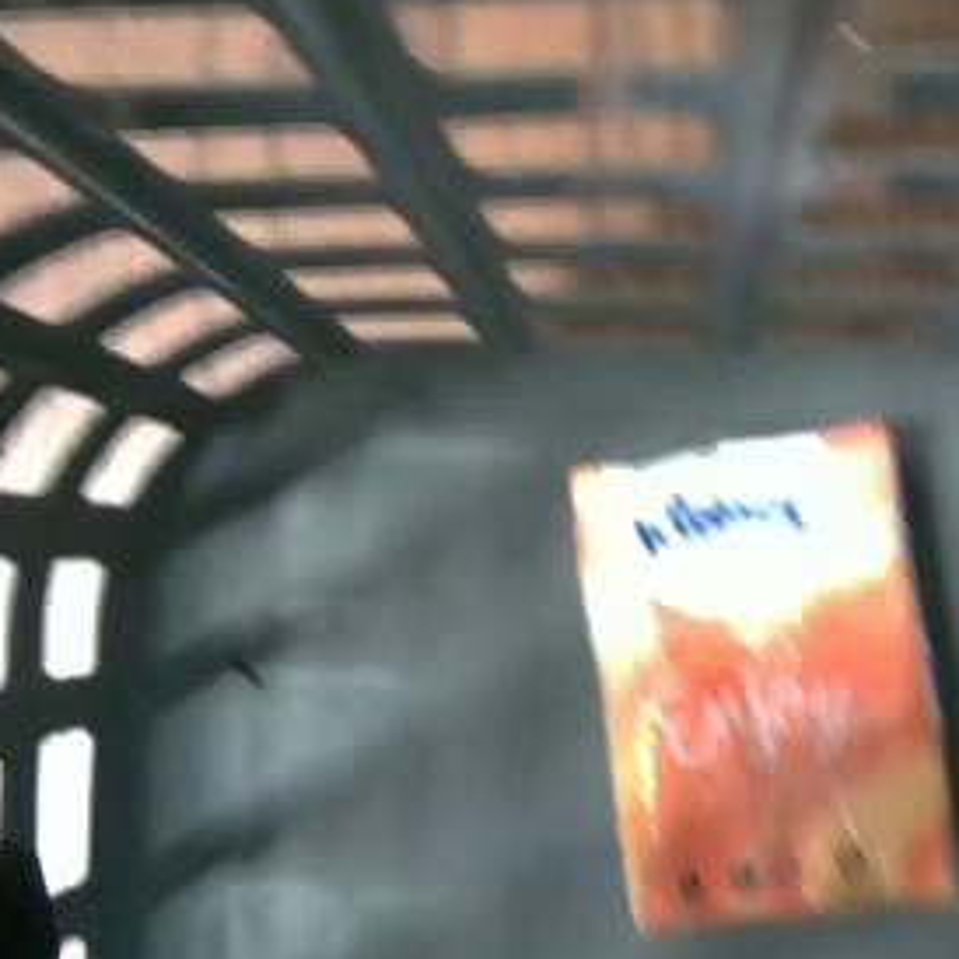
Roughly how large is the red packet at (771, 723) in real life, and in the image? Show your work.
Actual size ~ 7.4 cm
Edge pixels: (729, 442), (800, 916)
Size in pixels = sqrt((800 - 729)**2 + (916 - 442)**2) = 479 px
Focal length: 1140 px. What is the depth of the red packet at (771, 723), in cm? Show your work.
Distance from the camera = focal length * actual size / size in pixels = 1140 * 7.4 / 479 = 17.6 cm
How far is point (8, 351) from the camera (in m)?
0.145
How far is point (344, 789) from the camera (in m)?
0.209
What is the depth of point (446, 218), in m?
0.134
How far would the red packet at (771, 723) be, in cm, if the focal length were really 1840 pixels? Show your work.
Distance from the camera = focal length * actual size / size in pixels = 1840 * 7.4 / 479 = 28.4 cm
